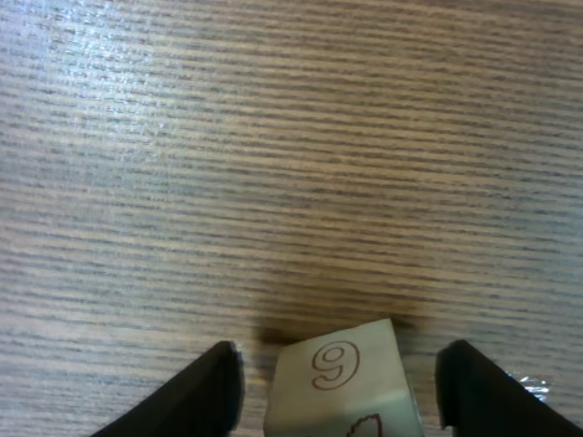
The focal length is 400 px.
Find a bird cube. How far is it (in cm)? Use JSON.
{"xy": [340, 401], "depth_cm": 8.1}
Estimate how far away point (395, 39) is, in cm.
9.1
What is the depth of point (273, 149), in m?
0.096
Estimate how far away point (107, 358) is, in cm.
10.9
